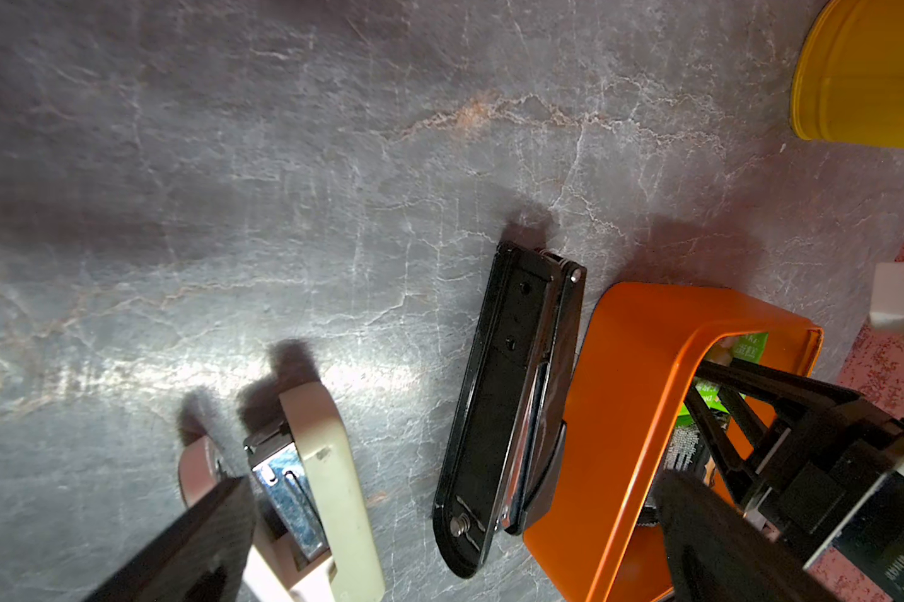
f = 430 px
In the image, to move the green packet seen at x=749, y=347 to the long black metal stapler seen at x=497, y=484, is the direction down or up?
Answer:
down
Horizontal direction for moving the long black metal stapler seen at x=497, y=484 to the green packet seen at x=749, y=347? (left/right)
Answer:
right
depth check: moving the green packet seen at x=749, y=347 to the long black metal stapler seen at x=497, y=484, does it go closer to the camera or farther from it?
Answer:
closer
